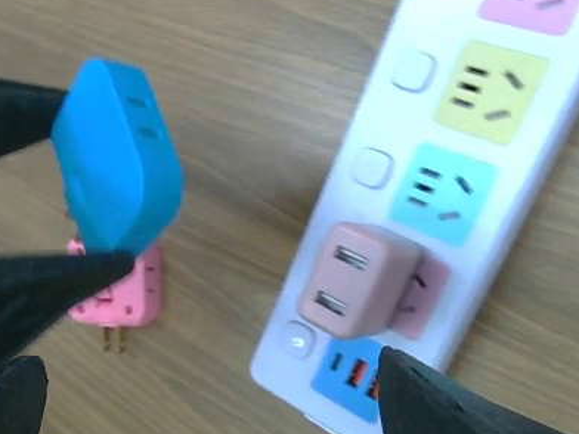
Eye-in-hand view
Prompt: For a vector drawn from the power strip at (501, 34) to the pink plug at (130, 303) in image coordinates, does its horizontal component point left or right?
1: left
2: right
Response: 1

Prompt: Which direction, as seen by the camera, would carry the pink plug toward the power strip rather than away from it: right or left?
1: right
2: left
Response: 1

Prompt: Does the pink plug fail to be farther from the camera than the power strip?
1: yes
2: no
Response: 2

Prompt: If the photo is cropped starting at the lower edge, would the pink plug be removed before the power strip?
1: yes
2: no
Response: 1

